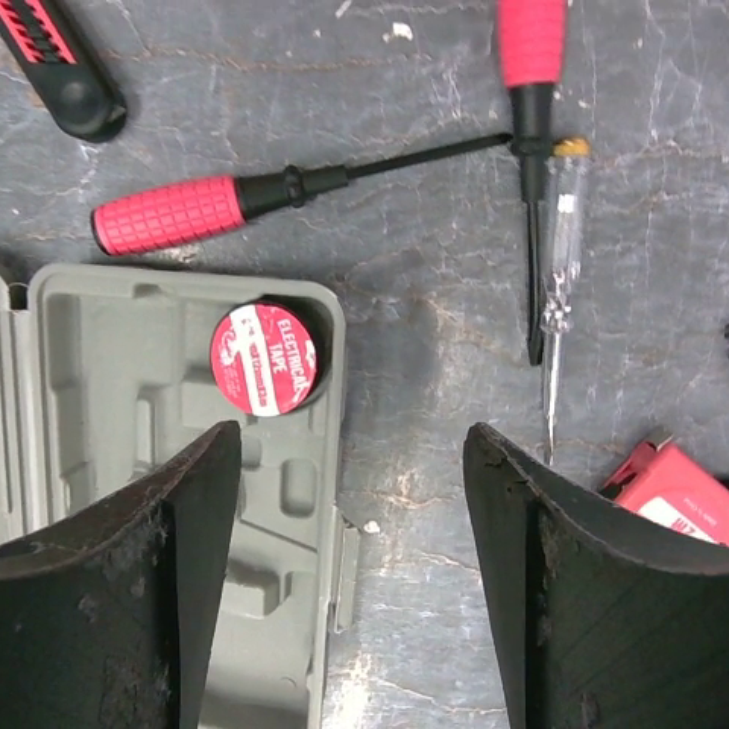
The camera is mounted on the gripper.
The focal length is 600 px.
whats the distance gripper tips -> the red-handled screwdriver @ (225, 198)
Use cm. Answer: 11.4
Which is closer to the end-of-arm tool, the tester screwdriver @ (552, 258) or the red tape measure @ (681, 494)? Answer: tester screwdriver
